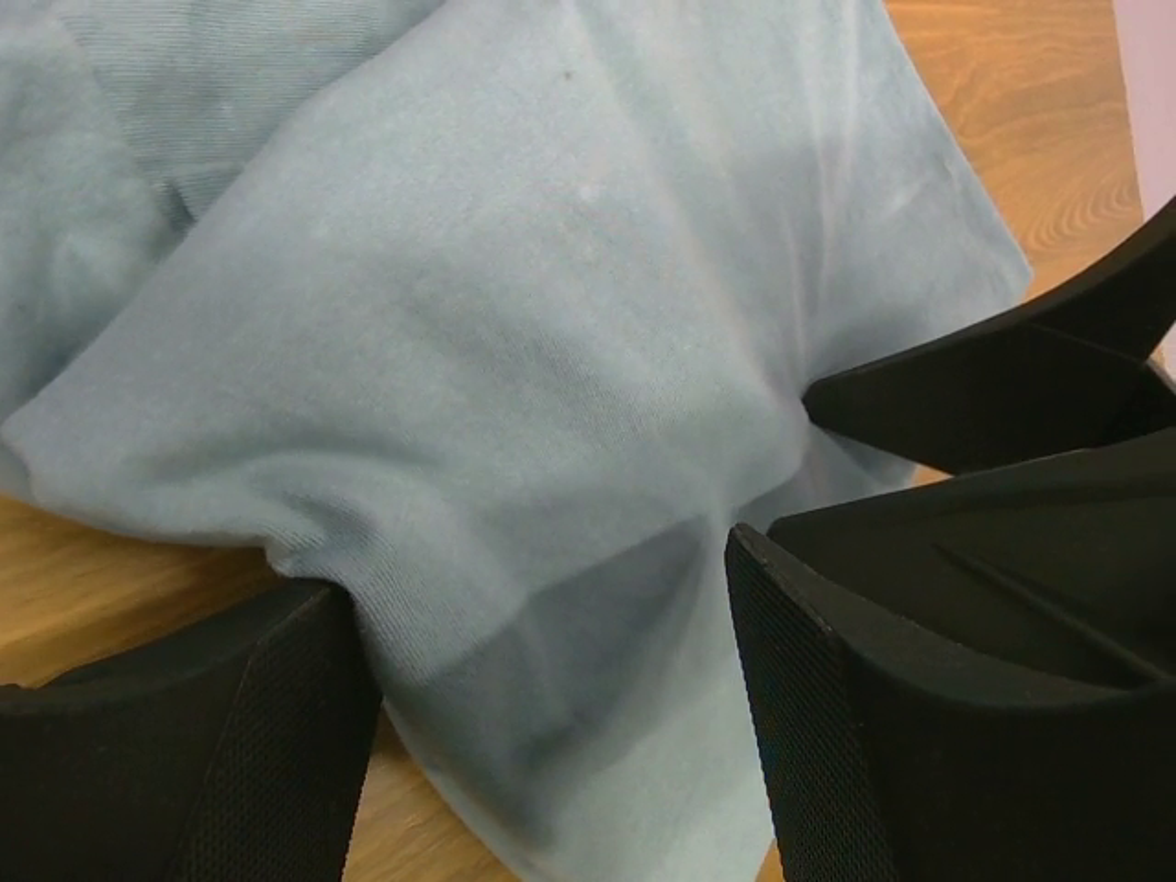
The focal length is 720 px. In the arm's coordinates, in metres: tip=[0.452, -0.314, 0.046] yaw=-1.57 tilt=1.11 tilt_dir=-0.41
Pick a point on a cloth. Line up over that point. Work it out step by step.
Cloth: pixel (474, 353)
Spot straight below the gripper: (562, 540)
Gap right in the picture ≈ -0.024 m
Gap up in the picture ≈ 0.035 m
Picture right, in the arm's axes = (cos(yaw), sin(yaw)) = (cos(-1.57), sin(-1.57)) = (0.001, -1.000)
Picture up, in the arm's axes = (-sin(yaw), cos(yaw)) = (1.000, 0.001)
Move = gap right * picture right + gap up * picture up = -0.024 * (0.001, -1.000) + 0.035 * (1.000, 0.001) = (0.035, 0.024) m
Target = tip + move = (0.452, -0.314) + (0.035, 0.024) = (0.487, -0.290) m
Distance to move = sqrt(0.035^2 + 0.024^2) = 0.042 m
Lined up already (within 0.02 m)? 0.042 >= 0.02, so no
